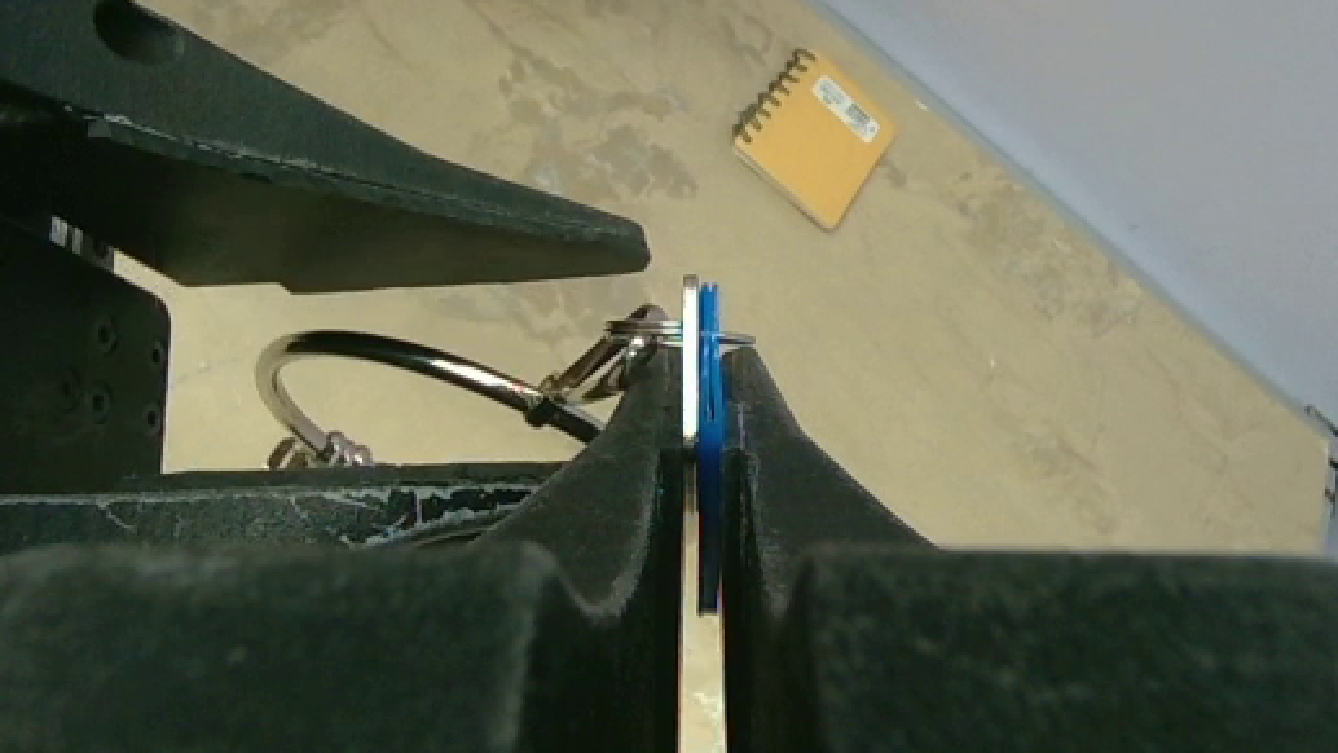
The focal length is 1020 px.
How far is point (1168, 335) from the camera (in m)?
0.72
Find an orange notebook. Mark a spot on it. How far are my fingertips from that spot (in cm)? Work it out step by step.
Where the fingertips would meet: at (703, 367), depth ≈ 15.0 cm
Orange notebook: at (816, 135), depth ≈ 63.5 cm
Forward = object depth - fingertip depth = 63.5 - 15.0 = 48.5 cm
Right of the fingertips ≈ 6.7 cm
Down from the fingertips ≈ -9.3 cm
Distance = sqrt(forward^2 + right^2 + down^2) = sqrt(48.5^2 + 6.7^2 + (-9.3)^2) = 49.8 cm
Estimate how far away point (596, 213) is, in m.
0.16
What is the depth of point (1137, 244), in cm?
74.2
